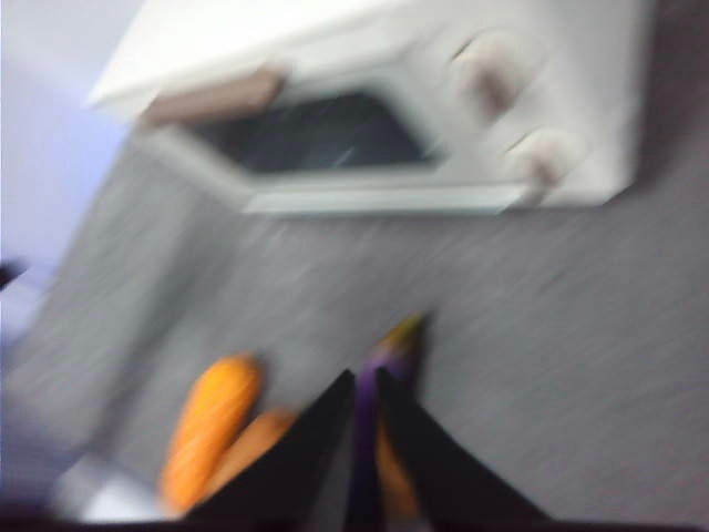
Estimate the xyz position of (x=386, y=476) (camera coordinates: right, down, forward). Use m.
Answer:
(0.005, 0.043, 0.103)

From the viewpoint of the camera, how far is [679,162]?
326 millimetres

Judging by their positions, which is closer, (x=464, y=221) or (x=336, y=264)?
(x=464, y=221)

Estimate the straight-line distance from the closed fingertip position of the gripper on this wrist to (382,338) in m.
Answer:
0.265

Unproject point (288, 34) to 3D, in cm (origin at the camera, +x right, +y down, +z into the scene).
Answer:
(-3.9, -12.0, 26.3)

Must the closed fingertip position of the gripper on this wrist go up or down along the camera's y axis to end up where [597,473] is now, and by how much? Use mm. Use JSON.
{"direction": "down", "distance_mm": 84}

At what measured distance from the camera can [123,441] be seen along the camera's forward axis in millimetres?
515

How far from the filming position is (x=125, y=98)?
0.374 metres

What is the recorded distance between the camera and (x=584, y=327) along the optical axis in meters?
0.312

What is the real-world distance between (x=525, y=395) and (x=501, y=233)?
12.3 centimetres

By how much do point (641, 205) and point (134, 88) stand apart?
1.169 feet

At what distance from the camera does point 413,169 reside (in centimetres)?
35.3

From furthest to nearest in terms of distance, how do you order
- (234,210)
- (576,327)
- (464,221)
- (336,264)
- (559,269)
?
(234,210) → (336,264) → (464,221) → (559,269) → (576,327)

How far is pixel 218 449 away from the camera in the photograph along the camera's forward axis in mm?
412

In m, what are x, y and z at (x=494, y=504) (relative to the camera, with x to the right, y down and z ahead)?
(0.018, 0.032, 0.068)

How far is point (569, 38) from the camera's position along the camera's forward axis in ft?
0.729

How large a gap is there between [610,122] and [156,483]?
46.8cm

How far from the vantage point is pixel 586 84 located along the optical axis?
0.794ft

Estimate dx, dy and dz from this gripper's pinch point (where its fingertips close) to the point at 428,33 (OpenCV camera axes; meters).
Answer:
(0.029, -0.136, 0.108)

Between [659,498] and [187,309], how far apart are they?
1.527 ft

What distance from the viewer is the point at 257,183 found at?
18.26 inches

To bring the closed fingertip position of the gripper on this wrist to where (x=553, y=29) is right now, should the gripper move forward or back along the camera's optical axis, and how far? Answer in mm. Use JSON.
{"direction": "forward", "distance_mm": 85}

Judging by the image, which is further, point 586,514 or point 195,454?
point 195,454

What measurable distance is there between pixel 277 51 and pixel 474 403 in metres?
0.247

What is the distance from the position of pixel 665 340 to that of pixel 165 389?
0.448 m

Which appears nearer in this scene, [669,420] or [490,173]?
[669,420]

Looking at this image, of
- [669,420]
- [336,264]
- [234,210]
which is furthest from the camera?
[234,210]
